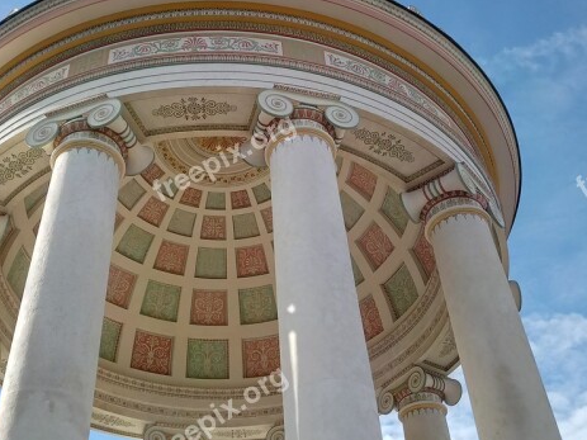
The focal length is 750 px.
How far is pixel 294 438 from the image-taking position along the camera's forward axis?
444 inches

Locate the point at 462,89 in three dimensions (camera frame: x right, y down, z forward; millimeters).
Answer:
(4579, -3555, 20506)

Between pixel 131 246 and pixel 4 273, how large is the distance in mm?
5356

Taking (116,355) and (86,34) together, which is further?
(116,355)

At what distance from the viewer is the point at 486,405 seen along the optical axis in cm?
1481

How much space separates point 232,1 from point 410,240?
970cm

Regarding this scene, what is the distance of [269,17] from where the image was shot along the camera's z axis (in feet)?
58.5

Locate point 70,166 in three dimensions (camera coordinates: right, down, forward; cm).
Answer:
(-446, -106, 1472)

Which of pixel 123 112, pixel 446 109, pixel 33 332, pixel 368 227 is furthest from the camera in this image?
pixel 368 227

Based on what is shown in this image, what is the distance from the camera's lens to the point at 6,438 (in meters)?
11.0

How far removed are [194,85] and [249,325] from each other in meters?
13.9

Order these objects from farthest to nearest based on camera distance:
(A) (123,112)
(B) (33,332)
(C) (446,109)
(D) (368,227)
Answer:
(D) (368,227) > (C) (446,109) > (A) (123,112) > (B) (33,332)

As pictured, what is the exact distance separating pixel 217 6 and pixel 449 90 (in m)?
6.75

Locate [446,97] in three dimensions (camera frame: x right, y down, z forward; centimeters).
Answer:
(410, -329, 2016)

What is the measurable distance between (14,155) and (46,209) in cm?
395

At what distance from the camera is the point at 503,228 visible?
1947cm

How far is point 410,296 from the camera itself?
2483 cm

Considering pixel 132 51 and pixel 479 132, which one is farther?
pixel 479 132

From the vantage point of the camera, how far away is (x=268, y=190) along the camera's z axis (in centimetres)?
2652

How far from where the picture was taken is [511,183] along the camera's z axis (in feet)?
73.9

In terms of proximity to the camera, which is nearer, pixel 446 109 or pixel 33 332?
pixel 33 332

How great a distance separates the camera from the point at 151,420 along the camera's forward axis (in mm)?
25543

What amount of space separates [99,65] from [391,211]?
425 inches
